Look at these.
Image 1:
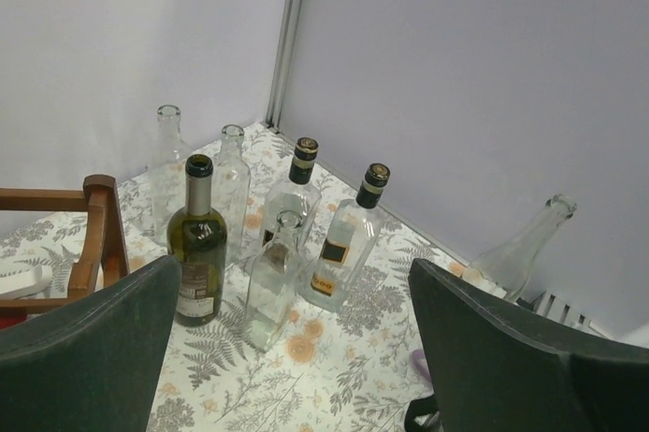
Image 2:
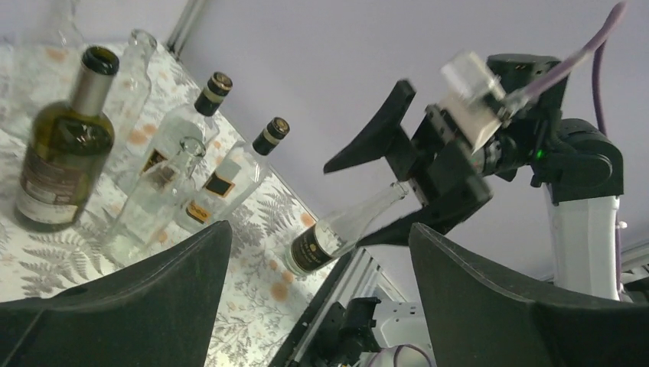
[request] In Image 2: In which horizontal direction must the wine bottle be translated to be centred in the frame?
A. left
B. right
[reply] B. right
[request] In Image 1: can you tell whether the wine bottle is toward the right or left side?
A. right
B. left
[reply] B. left
